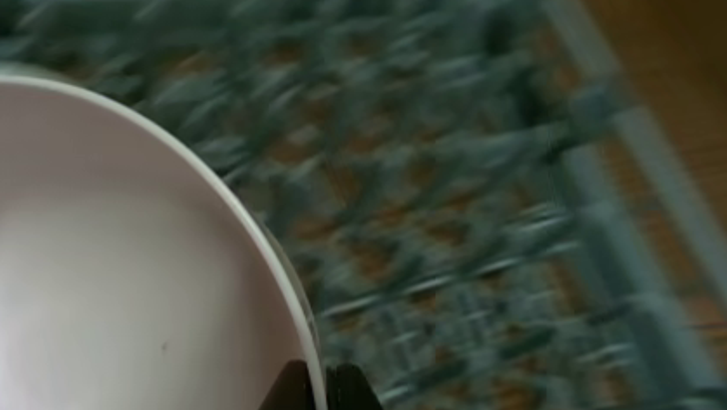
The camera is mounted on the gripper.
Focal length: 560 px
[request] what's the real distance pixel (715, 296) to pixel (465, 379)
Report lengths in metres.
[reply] 0.145
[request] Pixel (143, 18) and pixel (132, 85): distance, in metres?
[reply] 0.043
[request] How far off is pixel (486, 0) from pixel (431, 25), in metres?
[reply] 0.045
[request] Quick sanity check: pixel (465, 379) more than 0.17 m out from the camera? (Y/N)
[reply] Y.
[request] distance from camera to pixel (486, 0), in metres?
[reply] 0.415
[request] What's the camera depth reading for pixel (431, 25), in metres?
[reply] 0.412
